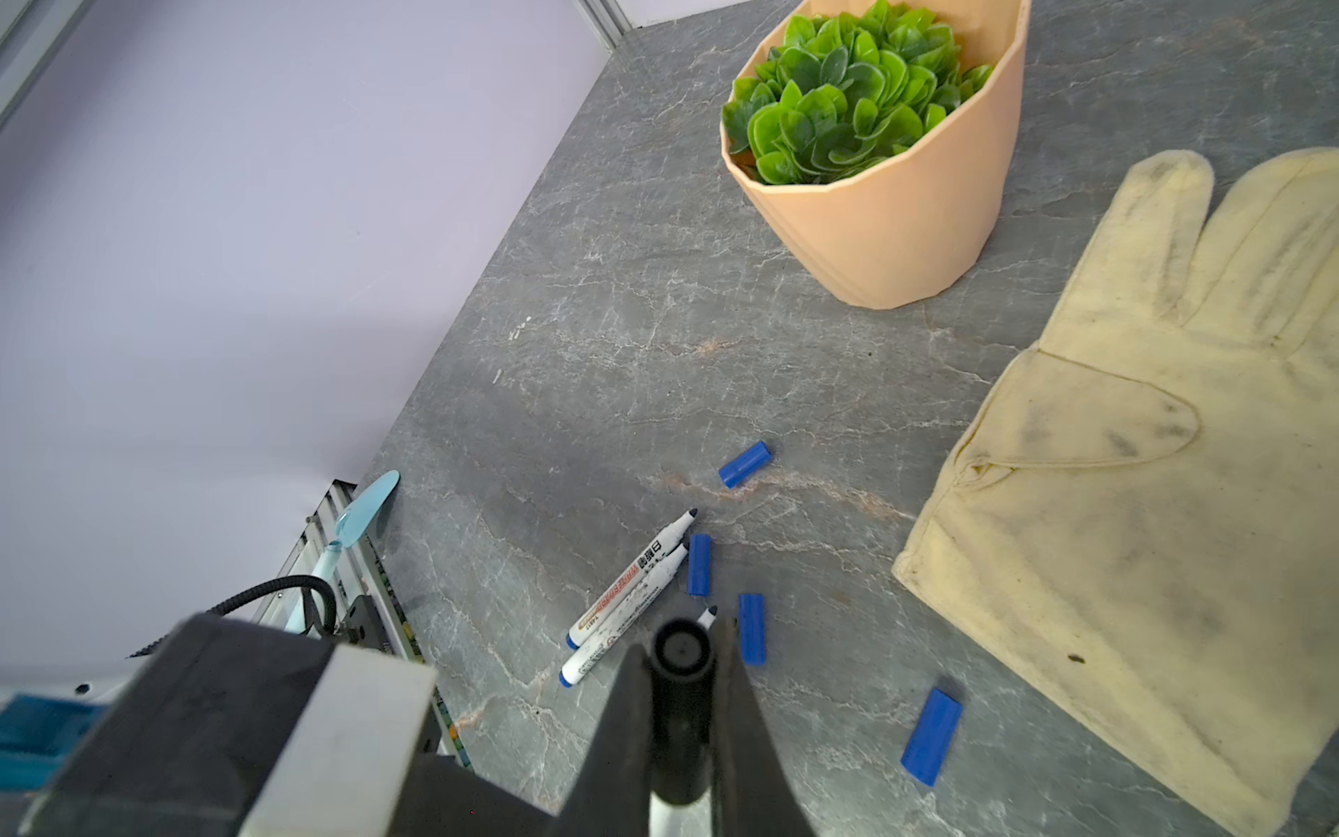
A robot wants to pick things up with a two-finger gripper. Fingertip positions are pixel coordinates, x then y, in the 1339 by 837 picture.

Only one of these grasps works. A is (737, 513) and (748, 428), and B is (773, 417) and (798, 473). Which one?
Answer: A

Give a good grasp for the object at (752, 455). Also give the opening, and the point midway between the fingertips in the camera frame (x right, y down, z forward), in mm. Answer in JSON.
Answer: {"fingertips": [[737, 446], [761, 490]], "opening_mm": 34, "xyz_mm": [46, 39, 305]}

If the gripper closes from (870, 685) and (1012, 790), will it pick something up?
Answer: Yes

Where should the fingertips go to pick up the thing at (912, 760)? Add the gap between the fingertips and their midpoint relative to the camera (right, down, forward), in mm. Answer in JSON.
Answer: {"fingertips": [[893, 704], [979, 765]], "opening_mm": 36, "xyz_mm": [113, 137, 208]}

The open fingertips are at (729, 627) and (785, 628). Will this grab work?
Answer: Yes

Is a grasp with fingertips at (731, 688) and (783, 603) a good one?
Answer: No

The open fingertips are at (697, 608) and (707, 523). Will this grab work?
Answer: Yes

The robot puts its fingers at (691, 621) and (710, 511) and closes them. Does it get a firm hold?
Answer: Yes

